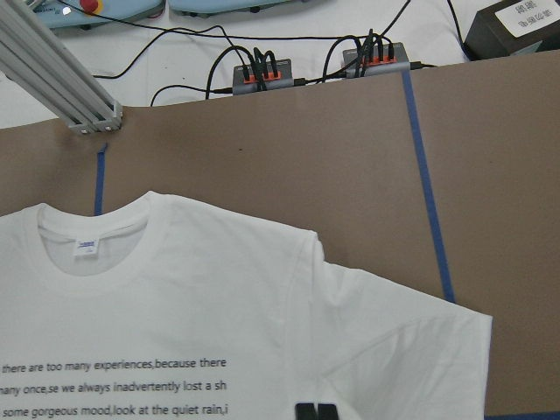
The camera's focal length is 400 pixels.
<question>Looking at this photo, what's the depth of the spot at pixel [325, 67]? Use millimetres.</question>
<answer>617 millimetres</answer>
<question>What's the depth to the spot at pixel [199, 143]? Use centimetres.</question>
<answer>51.8 centimetres</answer>
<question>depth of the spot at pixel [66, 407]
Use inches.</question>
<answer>17.1 inches</answer>
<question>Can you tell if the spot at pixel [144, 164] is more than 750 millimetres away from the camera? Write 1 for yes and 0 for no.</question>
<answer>0</answer>
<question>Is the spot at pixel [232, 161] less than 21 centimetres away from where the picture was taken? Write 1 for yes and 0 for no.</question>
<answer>0</answer>
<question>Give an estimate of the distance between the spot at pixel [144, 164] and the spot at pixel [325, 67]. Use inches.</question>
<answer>12.0 inches</answer>
